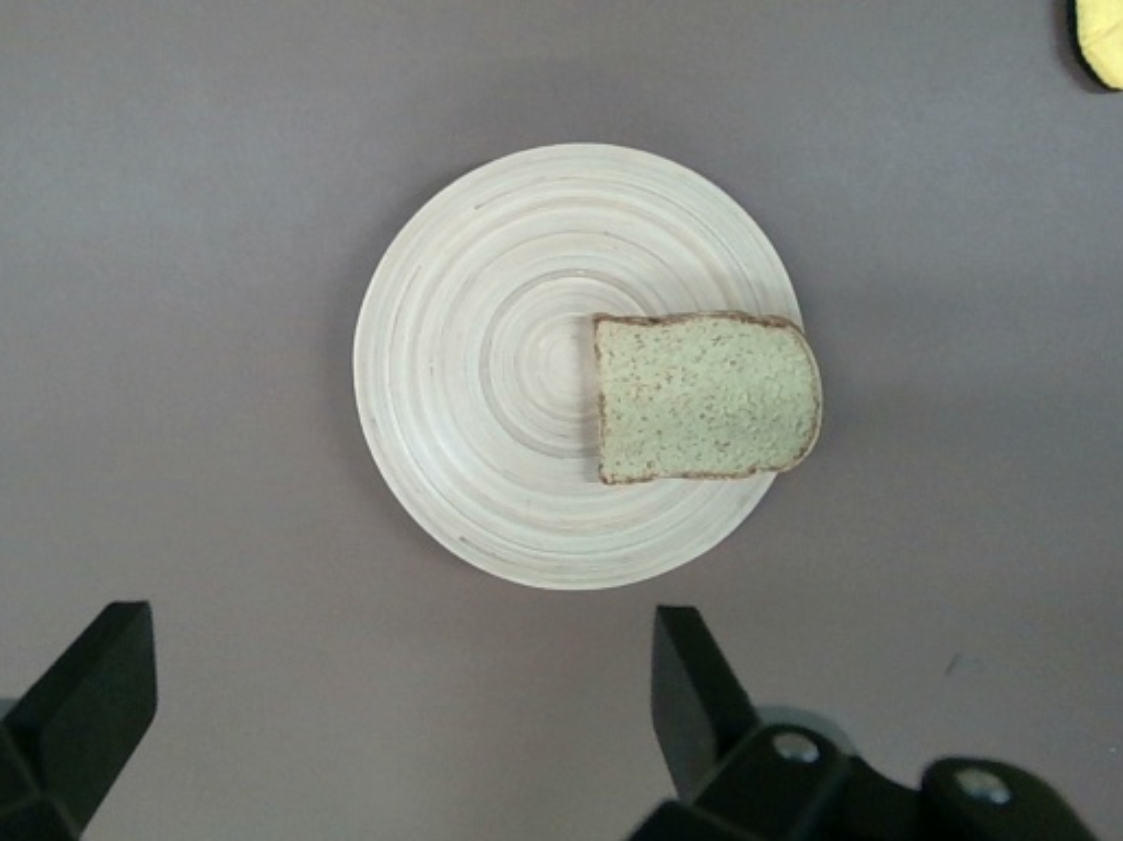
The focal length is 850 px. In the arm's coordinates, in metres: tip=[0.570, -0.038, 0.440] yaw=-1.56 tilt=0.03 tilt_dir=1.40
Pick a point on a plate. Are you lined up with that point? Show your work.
Plate: pixel (473, 341)
Spot straight below the gripper: (459, 372)
Offset right in the picture ~ 0.009 m
Offset up in the picture ~ 0.021 m
Picture right, in the arm's axes = (cos(yaw), sin(yaw)) = (cos(-1.56), sin(-1.56)) = (0.011, -1.000)
Picture up, in the arm's axes = (-sin(yaw), cos(yaw)) = (1.000, 0.011)
Move = offset right * picture right + offset up * picture up = 0.009 * (0.011, -1.000) + 0.021 * (1.000, 0.011) = (0.021, -0.009) m
Target = tip + move = (0.570, -0.038) + (0.021, -0.009) = (0.591, -0.047) m
Length of the move = sqrt(0.021**2 + (-0.009)**2) = 0.023 m
Lined up (within 0.02 m)? 0.023 >= 0.02, so no
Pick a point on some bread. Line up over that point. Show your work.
Bread: pixel (708, 396)
Spot straight below the gripper: (459, 372)
Offset right in the picture ~ 0.165 m
Offset up in the picture ~ -0.015 m
Picture right, in the arm's axes = (cos(yaw), sin(yaw)) = (cos(-1.56), sin(-1.56)) = (0.011, -1.000)
Picture up, in the arm's axes = (-sin(yaw), cos(yaw)) = (1.000, 0.011)
Move = offset right * picture right + offset up * picture up = 0.165 * (0.011, -1.000) + (-0.015) * (1.000, 0.011) = (-0.013, -0.165) m
Target = tip + move = (0.570, -0.038) + (-0.013, -0.165) = (0.557, -0.203) m
Length of the move = sqrt((-0.013)**2 + (-0.165)**2) = 0.166 m
Already lined up (within 0.02 m)? 0.166 >= 0.02, so no
